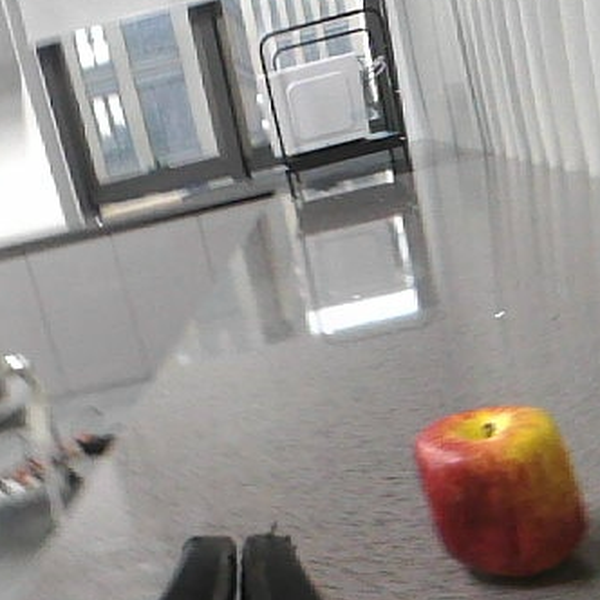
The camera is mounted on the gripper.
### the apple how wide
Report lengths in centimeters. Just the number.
5.8

